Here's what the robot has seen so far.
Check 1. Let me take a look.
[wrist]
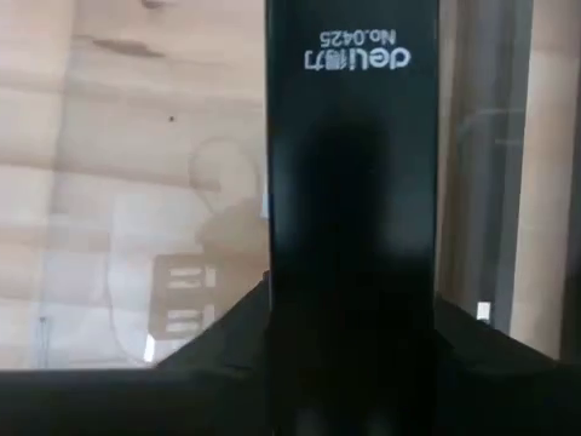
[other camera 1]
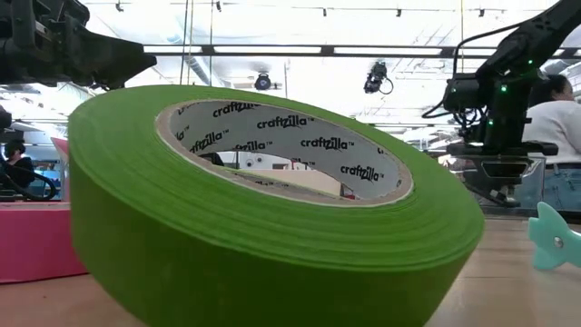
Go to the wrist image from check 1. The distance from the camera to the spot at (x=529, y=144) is 16.0 cm.
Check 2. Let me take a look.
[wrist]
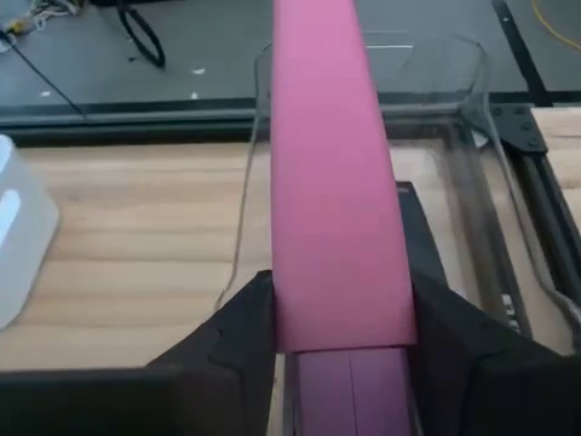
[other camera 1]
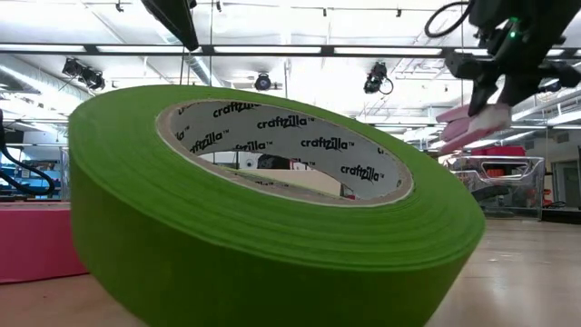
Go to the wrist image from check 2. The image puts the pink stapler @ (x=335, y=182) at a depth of 10.0 cm.
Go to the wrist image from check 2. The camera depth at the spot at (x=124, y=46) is 201.4 cm.
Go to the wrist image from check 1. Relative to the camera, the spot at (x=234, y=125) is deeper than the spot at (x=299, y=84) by 9.3 cm.
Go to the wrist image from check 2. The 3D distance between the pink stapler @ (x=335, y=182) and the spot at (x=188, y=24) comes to 230.3 cm.
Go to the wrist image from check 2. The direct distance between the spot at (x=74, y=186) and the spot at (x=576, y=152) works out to 47.4 cm.
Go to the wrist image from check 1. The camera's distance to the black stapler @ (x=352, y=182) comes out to 7.0 cm.
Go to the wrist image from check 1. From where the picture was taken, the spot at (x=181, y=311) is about 15.7 cm away.
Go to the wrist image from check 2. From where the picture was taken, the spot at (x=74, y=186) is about 38.3 cm away.
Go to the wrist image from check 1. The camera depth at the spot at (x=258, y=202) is 16.1 cm.
